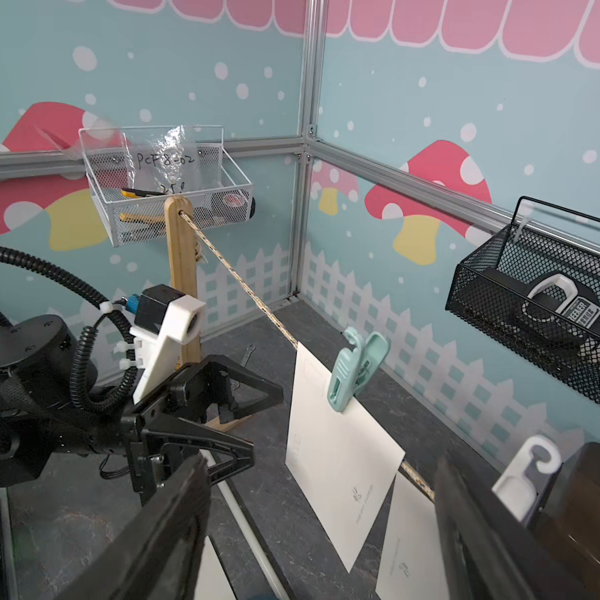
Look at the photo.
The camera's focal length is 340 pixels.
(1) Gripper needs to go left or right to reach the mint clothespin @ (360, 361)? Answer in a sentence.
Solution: With the gripper as reference, the mint clothespin @ (360, 361) sits to the right.
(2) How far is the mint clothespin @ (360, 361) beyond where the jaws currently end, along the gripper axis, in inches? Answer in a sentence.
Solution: Moving straight along its axis, the tool tip reaches the level of the mint clothespin @ (360, 361) after 3.4 in.
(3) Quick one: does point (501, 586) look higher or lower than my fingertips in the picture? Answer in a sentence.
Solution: Point (501, 586) is lower in the picture.
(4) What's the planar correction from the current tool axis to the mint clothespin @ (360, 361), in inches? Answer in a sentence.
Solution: Aligning the claw with the mint clothespin @ (360, 361) in the tool frame takes 0.9 in to the right and 1.1 in down.
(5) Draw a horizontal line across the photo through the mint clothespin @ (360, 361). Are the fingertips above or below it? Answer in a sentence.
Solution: The fingertips appear below the mint clothespin @ (360, 361) in the photo.
